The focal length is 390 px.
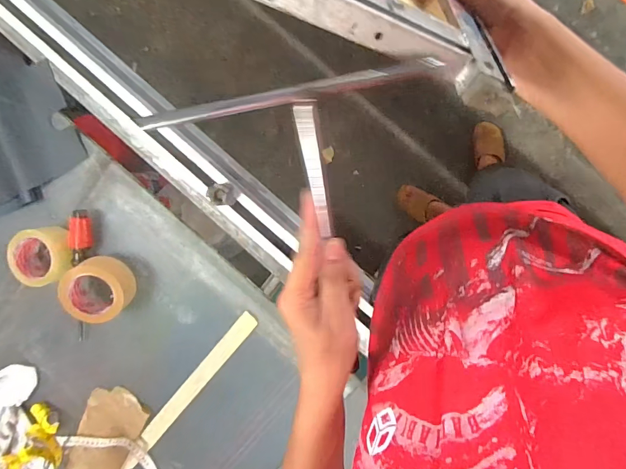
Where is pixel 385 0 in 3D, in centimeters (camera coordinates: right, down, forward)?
(5.0, -15.9, 25.3)

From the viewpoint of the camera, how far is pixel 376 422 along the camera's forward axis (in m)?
0.289

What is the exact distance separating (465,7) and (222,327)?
0.637m

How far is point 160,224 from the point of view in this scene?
759mm

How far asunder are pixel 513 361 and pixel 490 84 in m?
0.192

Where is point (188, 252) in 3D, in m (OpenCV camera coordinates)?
(-0.225, 0.031, 0.758)

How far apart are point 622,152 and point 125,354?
0.853 metres

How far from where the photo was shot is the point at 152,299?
2.615 feet

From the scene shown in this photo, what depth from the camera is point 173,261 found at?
76.9cm

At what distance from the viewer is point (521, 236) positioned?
353 mm

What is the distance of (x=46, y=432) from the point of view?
2.706ft

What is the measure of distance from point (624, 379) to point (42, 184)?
2.946ft

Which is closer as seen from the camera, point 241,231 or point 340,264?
point 340,264

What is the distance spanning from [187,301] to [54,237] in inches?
10.08

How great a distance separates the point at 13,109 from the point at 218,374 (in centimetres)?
62.2

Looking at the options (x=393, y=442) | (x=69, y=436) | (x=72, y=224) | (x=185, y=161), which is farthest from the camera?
(x=69, y=436)

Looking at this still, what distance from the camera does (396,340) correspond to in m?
0.337

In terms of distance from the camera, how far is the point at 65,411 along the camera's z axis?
83.0 cm

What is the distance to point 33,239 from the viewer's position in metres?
0.773

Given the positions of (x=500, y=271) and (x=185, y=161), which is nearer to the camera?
(x=500, y=271)

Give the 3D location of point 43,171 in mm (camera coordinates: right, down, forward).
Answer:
(-490, -118, 781)

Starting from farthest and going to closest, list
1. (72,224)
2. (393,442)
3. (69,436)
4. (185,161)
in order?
(69,436) > (72,224) > (185,161) > (393,442)
